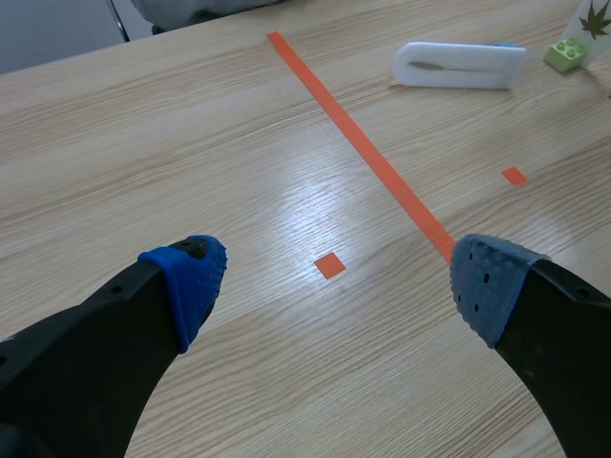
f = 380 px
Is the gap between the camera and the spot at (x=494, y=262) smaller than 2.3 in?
No
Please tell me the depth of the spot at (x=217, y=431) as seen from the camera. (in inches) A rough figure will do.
Roughly 10 in.
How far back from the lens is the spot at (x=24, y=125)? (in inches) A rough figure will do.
About 15 in from the camera.
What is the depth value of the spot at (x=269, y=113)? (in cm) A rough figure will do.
It's about 40 cm away.
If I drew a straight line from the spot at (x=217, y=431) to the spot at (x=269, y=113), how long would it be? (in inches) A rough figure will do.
Close to 12 in.
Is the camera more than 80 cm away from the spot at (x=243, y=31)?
No
